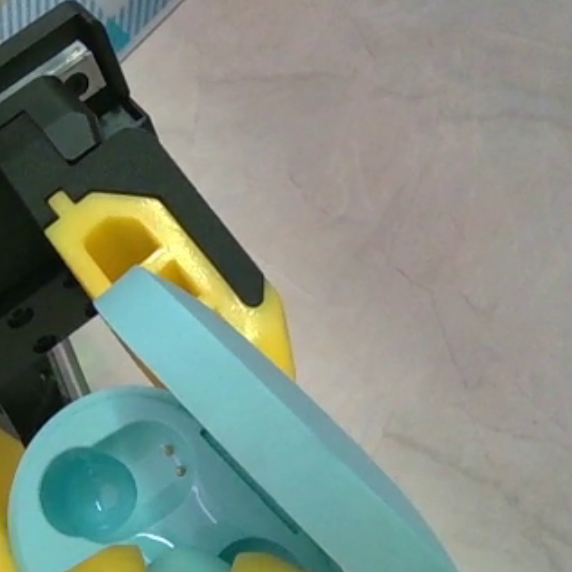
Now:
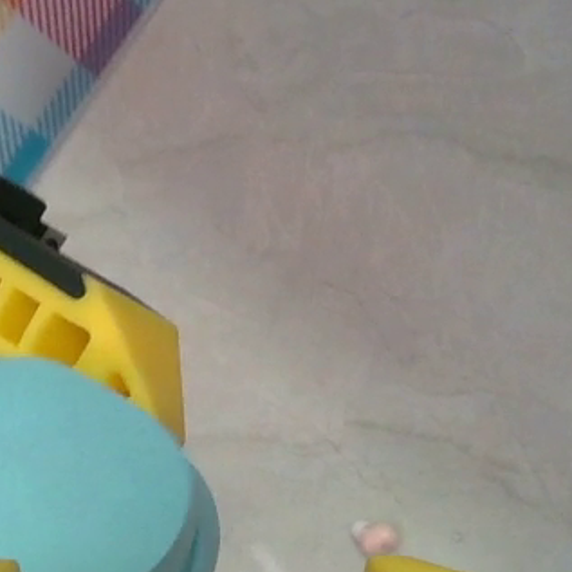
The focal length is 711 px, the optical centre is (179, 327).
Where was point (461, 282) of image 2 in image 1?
[559, 309]
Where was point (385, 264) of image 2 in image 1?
[474, 266]
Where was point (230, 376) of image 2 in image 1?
hidden
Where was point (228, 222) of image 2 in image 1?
[305, 174]
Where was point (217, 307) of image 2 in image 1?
[271, 267]
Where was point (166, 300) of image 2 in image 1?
hidden
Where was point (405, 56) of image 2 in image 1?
[561, 24]
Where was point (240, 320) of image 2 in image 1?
[294, 288]
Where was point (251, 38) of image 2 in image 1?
out of view
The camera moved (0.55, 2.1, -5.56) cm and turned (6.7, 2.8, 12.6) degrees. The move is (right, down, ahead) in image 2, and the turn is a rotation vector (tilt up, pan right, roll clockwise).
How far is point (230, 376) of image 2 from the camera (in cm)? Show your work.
In image 1: hidden, so can't triangulate
Estimated depth ≈ 51.1 cm
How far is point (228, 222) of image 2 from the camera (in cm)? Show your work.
In image 1: (305, 174)
Lens distortion: small
With the camera's turn undone = (305, 174) rotated by (-6.7, -2.8, -12.6) degrees = (241, 240)
Shift in y = 240 - 222 = 18 px
Pixels from centre = 240 - 327 = -87 px
Depth = (focal length * move down - pixels from centre * move ahead) / shift = (711 * 2.1 - (-87) * (-5.56)) / 18 = (1493.1 - 483.72) / 18 = 1009.38 / 18 = 56.1 cm
